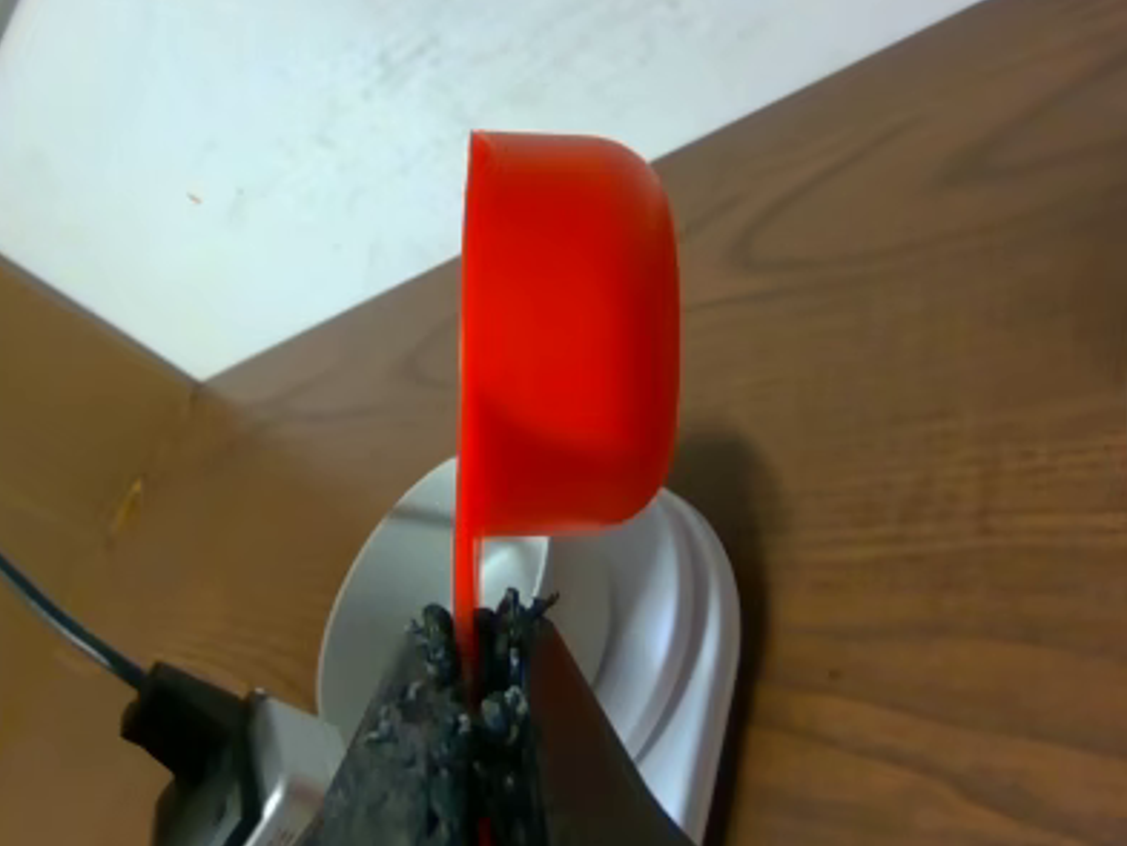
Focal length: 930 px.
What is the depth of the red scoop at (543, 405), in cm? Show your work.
Actual size ≈ 2.3 cm
Endpoints: (459, 403), (677, 409)
Apparent size = √((677 - 459)² + (409 - 403)²) = 218 px
Depth = focal length × actual size / apparent size = 930 × 2.3 / 218 = 9.8 cm
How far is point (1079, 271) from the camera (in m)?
0.30
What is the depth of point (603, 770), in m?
0.07
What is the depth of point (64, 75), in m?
0.71
